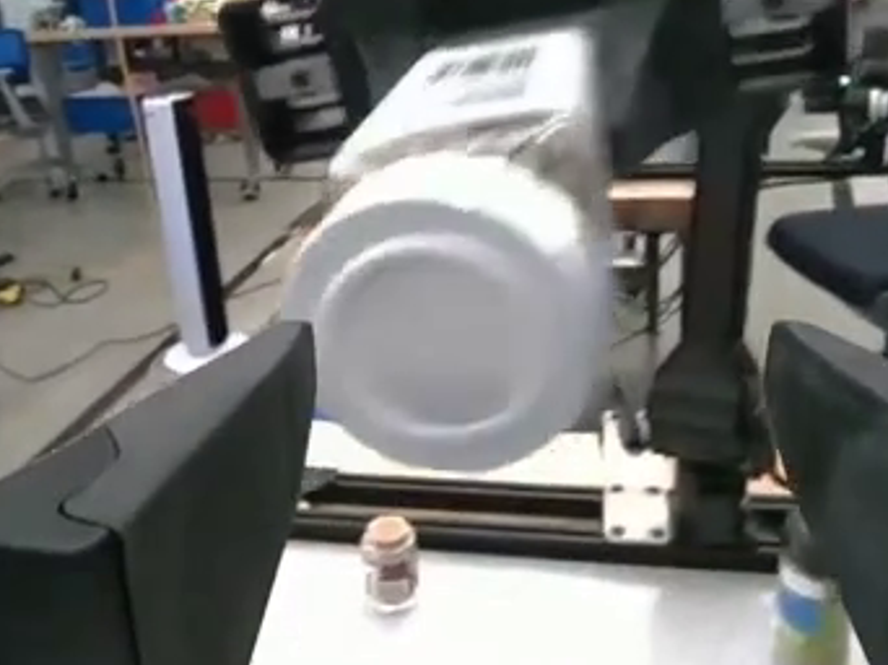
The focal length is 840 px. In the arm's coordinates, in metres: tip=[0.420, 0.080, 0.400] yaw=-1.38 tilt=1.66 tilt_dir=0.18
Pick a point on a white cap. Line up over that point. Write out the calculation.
White cap: at (455, 328)
Where the gripper would land: (550, 364)
Gap right in the picture: about -0.012 m
Gap up in the picture: about 0.000 m
Picture right, in the arm's axes = (cos(yaw), sin(yaw)) = (cos(-1.38), sin(-1.38)) = (0.190, -0.982)
Picture up, in the arm's axes = (-sin(yaw), cos(yaw)) = (0.982, 0.190)
Move = gap right * picture right + gap up * picture up = -0.012 * (0.190, -0.982) + 0.000 * (0.982, 0.190) = (-0.002, 0.012) m
Target = tip + move = (0.420, 0.080) + (-0.002, 0.012) = (0.418, 0.092) m
Length of the move = sqrt((-0.002)^2 + 0.012^2) = 0.012 m
Lined up to begin with (within 0.02 m)? 0.012 < 0.02, so yes
